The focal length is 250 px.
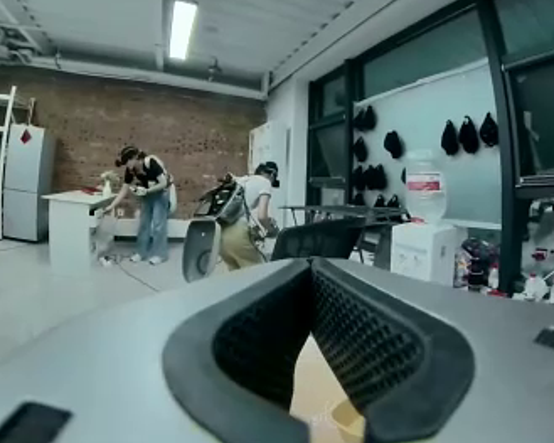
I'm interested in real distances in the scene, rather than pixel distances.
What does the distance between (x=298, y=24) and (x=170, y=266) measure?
4095 millimetres

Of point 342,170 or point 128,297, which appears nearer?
point 128,297

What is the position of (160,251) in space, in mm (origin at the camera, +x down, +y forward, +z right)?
(537, 4085, -1825)

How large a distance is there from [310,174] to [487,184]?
327.8 cm

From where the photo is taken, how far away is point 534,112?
1.330 metres

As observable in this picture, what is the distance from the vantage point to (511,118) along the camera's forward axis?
1416 mm

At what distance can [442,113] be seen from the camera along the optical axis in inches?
82.98

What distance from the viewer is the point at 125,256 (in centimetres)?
413.8

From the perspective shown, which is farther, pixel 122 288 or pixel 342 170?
pixel 342 170

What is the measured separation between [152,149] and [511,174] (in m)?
5.798

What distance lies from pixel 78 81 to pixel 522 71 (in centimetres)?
705.2

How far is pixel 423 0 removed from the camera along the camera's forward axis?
5.511 feet

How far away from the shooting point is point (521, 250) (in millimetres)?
1655

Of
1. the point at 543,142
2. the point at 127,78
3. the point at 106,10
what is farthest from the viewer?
the point at 127,78

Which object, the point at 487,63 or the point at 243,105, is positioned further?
the point at 243,105

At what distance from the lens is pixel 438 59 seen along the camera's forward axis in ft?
6.844

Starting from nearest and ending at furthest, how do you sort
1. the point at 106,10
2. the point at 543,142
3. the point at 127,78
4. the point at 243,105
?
1. the point at 543,142
2. the point at 106,10
3. the point at 127,78
4. the point at 243,105

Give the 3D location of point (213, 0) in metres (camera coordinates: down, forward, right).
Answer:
(-2.778, 2.487, -0.961)

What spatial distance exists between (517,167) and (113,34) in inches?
230.89

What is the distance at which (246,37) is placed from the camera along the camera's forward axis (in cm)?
346.7

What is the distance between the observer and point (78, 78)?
409.2cm

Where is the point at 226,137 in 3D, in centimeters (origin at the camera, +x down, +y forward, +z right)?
(-186.5, 559.8, -119.3)

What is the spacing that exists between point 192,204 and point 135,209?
1.181 m
